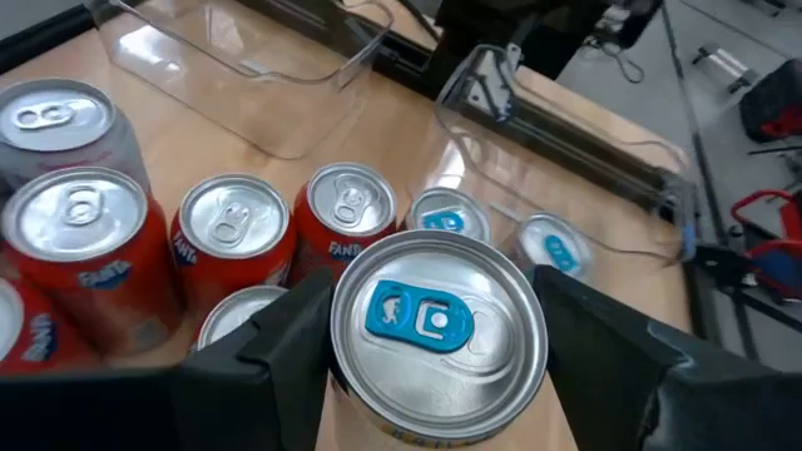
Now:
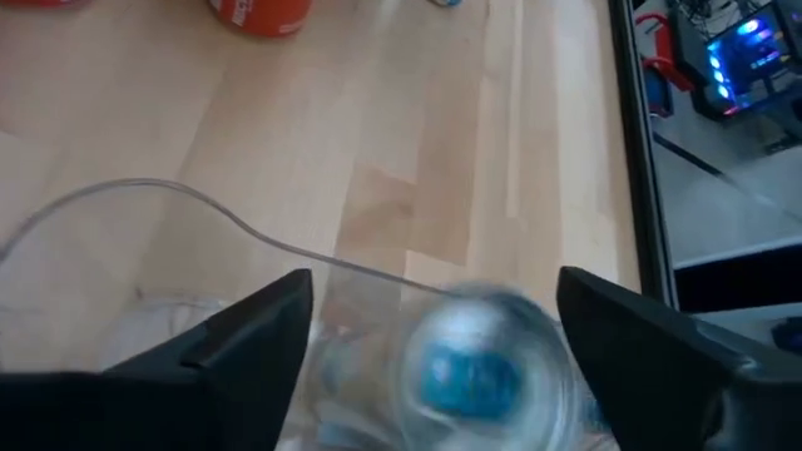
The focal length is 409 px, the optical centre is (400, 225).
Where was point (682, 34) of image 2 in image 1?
out of view
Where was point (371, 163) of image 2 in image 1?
out of view
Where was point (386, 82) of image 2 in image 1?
out of view
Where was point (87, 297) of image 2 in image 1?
out of view
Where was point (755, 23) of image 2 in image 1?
out of view
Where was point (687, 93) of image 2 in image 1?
out of view
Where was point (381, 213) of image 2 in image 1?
out of view
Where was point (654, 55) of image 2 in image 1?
[784, 235]
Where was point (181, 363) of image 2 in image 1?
on the gripper
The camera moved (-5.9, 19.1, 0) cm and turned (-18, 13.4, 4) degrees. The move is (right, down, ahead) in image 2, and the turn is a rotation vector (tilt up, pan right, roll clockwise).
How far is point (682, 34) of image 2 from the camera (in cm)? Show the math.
In image 1: out of view, so can't triangulate
Estimated depth ~ 210.0 cm
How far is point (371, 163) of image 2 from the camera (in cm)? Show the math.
In image 1: out of view, so can't triangulate
Estimated depth ~ 28.0 cm
